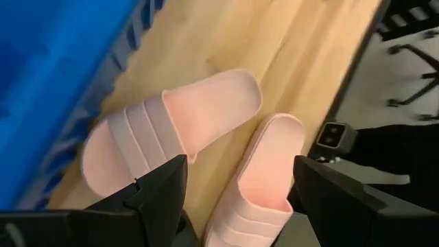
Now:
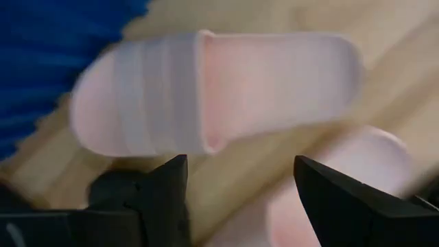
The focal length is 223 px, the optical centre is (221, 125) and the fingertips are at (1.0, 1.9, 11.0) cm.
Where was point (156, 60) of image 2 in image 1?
[140, 119]
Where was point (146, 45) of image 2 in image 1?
[127, 112]
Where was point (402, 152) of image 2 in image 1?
[297, 124]
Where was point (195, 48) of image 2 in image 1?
[164, 104]
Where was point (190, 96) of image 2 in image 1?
[170, 133]
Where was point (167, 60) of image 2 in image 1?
[147, 116]
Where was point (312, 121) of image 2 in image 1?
[242, 122]
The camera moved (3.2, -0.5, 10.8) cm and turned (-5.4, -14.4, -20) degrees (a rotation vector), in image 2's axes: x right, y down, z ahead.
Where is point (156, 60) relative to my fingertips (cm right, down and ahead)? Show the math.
In image 1: (140, 119)
Lens distortion: small
Without the rotation = (140, 119) rotated by (5.4, 14.4, 20) degrees = (208, 82)
Disparity in x = 208 − 156 = 52 px
Pixels from centre = 208 − 221 = -13 px
Depth = (focal length × move right − pixels from centre × move ahead) / disparity = (223 × 3.2 − (-13) × 10.8) / 52 = (713.6 − (-140.4)) / 52 = 854 / 52 = 16.4 cm
Right of the camera = (x − centre x) × depth / focal length = (156 − 221) × 16.4 / 223 = -4.8 cm
Down from the camera = (y − centre y) × depth / focal length = (60 − 125) × 16.4 / 223 = -4.8 cm
From the fingertips = (right, down, depth) − fingertips = (-4.8, -4.8, 16.4) − (1.0, 1.9, 11.0) = (-5.8, -6.7, 5.4) cm
Between the fingers? no
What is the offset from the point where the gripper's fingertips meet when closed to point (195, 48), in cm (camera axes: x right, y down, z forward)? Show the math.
In image 1: (164, 104)
Lens distortion: small
Without the rotation = (164, 104) rotated by (5.4, 14.4, 20) degrees = (234, 75)
Disparity in x = 234 − 195 = 39 px
Pixels from centre = 234 − 221 = 13 px
Depth = (focal length × move right − pixels from centre × move ahead) / disparity = (223 × 3.2 − 13 × 10.8) / 39 = (713.6 − 140.4) / 39 = 573.2 / 39 = 14.7 cm
Right of the camera = (x − centre x) × depth / focal length = (195 − 221) × 14.7 / 223 = -1.7 cm
Down from the camera = (y − centre y) × depth / focal length = (48 − 125) × 14.7 / 223 = -5.1 cm
From the fingertips = (right, down, depth) − fingertips = (-1.7, -5.1, 14.7) − (1.0, 1.9, 11.0) = (-2.7, -7.0, 3.7) cm
Between the fingers? no
